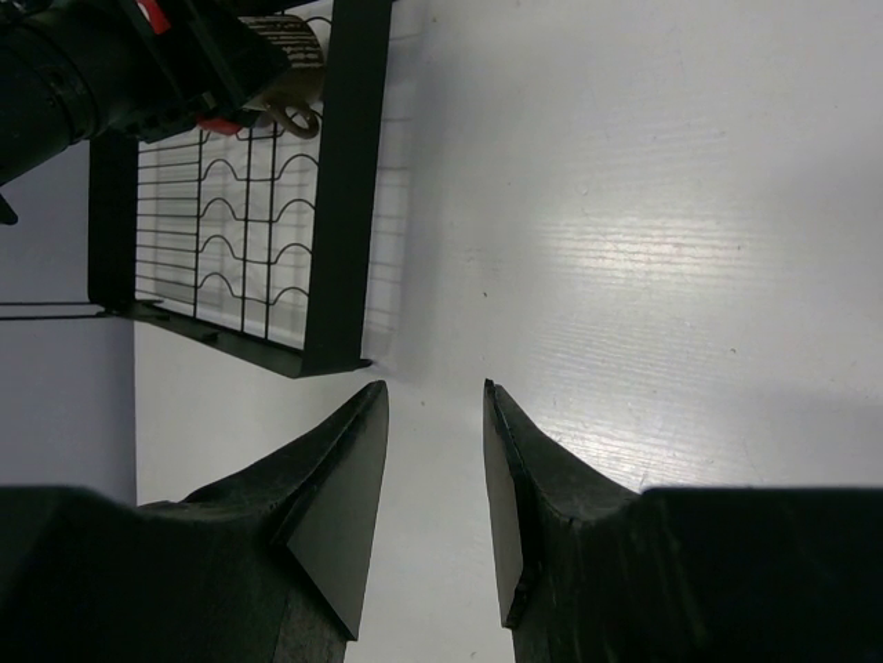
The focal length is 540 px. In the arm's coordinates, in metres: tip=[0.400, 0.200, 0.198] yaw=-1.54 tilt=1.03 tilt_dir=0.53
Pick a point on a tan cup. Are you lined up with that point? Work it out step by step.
Tan cup: at (295, 90)
Spot straight below the gripper: (658, 357)
Gap right in the image ≈ -0.250 m
Gap up in the image ≈ 0.193 m
Image right, in the arm's axes = (cos(yaw), sin(yaw)) = (cos(-1.54), sin(-1.54)) = (0.031, -1.000)
Image up, in the arm's axes = (-sin(yaw), cos(yaw)) = (1.000, 0.031)
Move = gap right * image right + gap up * image up = -0.250 * (0.031, -1.000) + 0.193 * (1.000, 0.031) = (0.185, 0.256) m
Goal = tip + move = (0.400, 0.200) + (0.185, 0.256) = (0.585, 0.456) m
Length of the move = sqrt(0.185^2 + 0.256^2) = 0.316 m
Lined up (within 0.02 m)? 0.316 >= 0.02, so no
